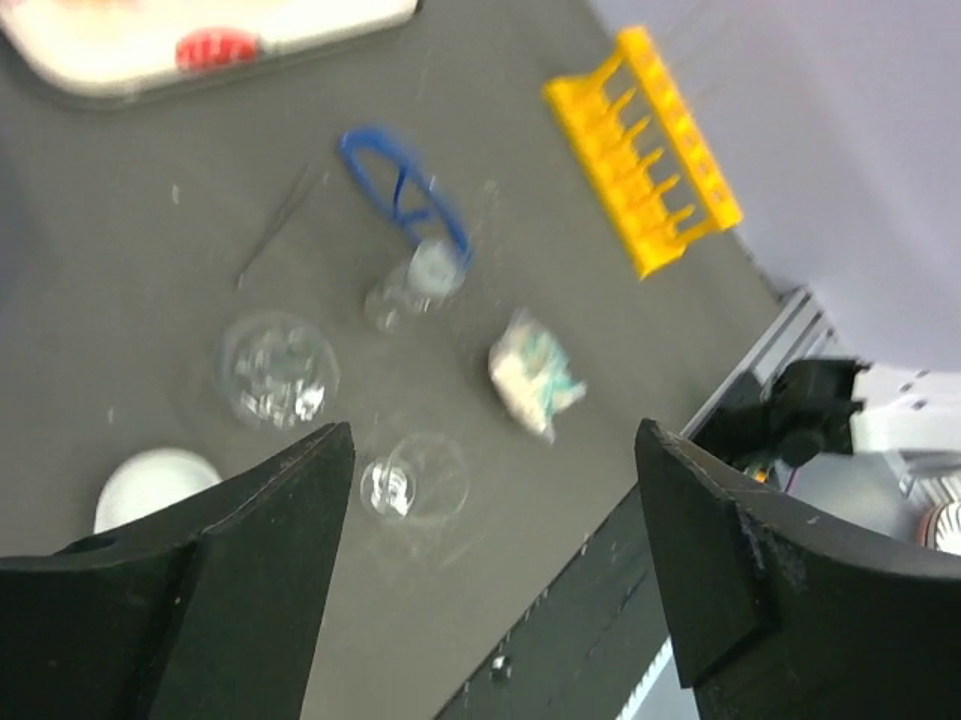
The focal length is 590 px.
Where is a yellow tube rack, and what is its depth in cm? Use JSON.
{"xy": [589, 116], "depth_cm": 64.8}
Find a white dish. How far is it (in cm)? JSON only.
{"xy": [158, 479], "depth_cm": 33.8}
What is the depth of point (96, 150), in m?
0.389
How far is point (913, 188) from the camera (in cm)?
66.3
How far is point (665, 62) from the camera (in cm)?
77.0
